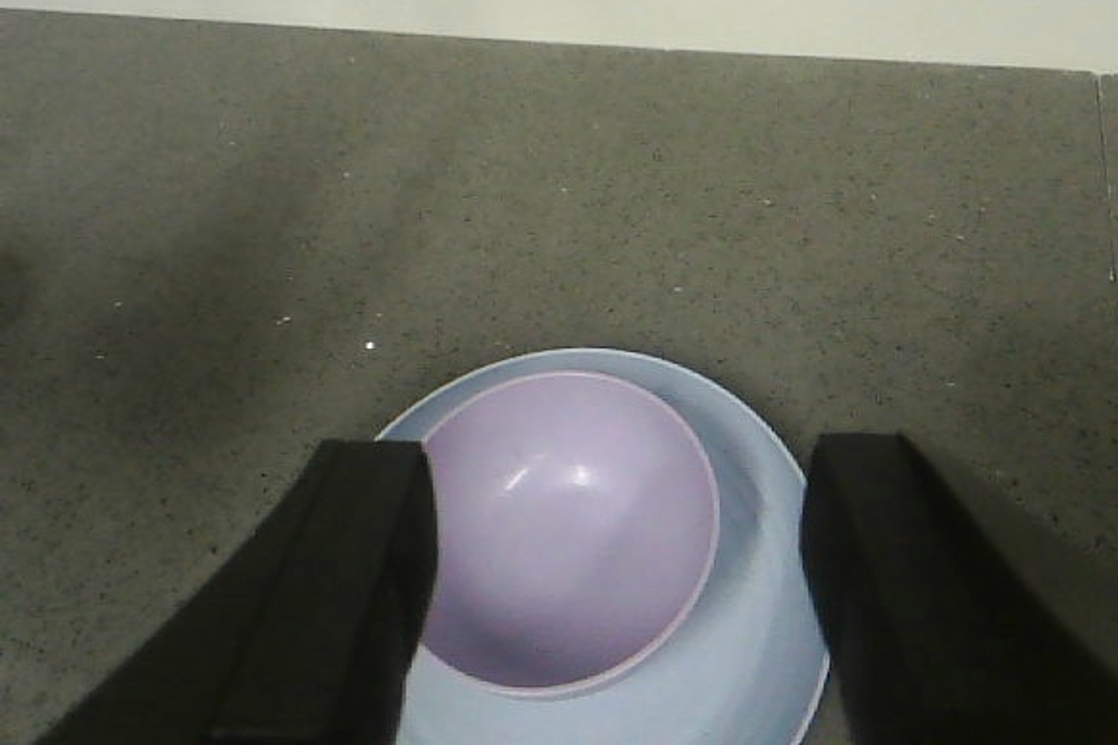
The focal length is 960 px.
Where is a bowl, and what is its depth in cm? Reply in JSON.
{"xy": [574, 484], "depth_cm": 43.3}
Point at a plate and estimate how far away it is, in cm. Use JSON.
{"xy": [737, 678], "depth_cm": 37.3}
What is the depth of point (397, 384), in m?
0.50
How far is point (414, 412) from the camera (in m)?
0.45
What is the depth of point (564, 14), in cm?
67.2
